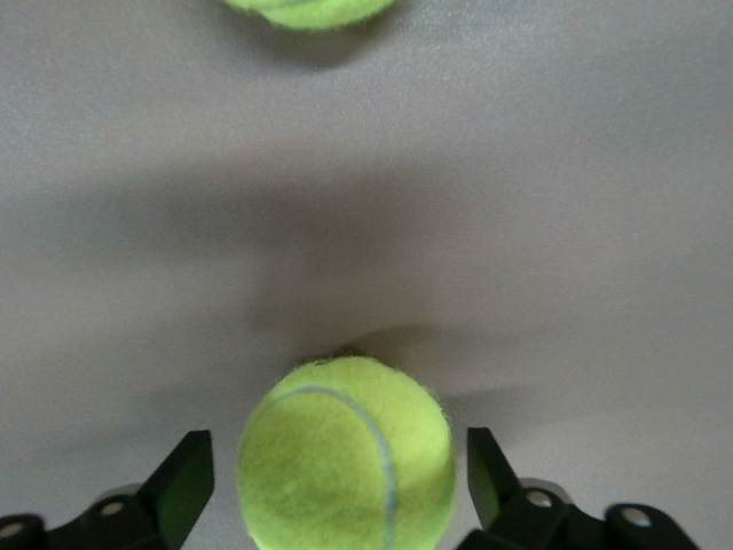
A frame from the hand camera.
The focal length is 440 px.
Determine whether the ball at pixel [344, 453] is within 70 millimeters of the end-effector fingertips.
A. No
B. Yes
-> B
